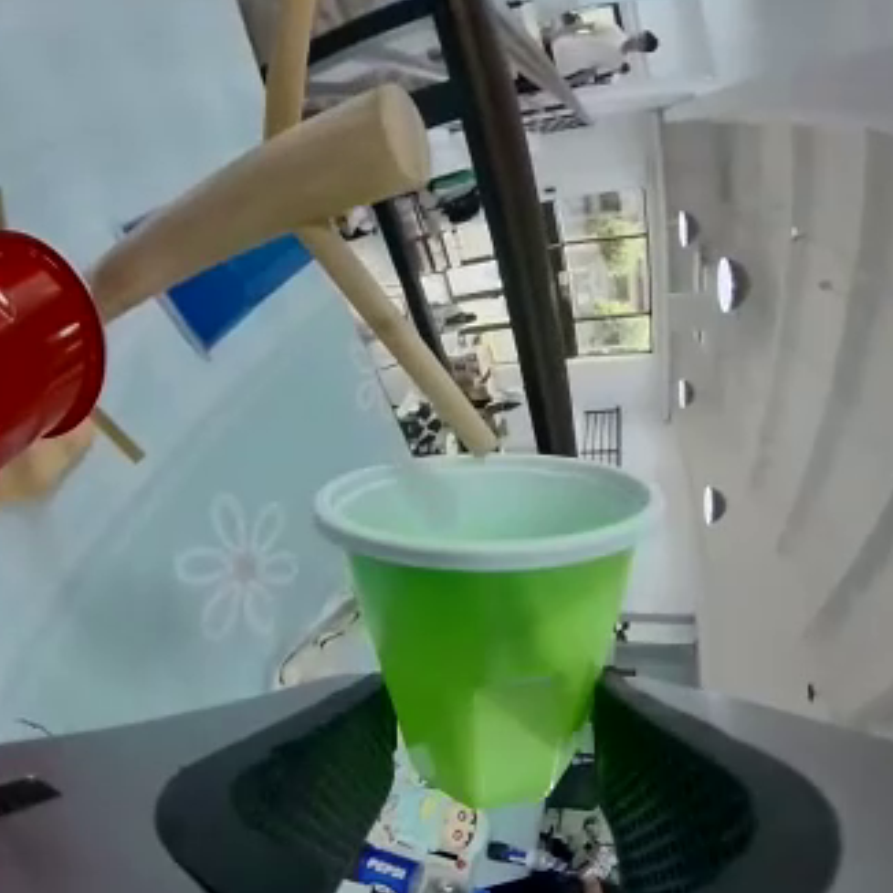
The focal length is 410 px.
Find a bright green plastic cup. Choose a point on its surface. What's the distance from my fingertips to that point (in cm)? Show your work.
Where the fingertips would meet: pixel (471, 668), depth: about 10.7 cm
Bright green plastic cup: pixel (488, 568), depth: about 7.7 cm
Forward = object depth - fingertip depth = 7.7 - 10.7 = -3.0 cm
Right of the fingertips: about 0.5 cm
Down from the fingertips: about -3.5 cm
Distance = sqrt(forward^2 + right^2 + down^2) = sqrt((-3.0)^2 + 0.5^2 + (-3.5)^2) = 4.6 cm
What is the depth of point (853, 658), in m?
3.437
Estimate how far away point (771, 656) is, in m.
4.604
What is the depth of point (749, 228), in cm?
424.0
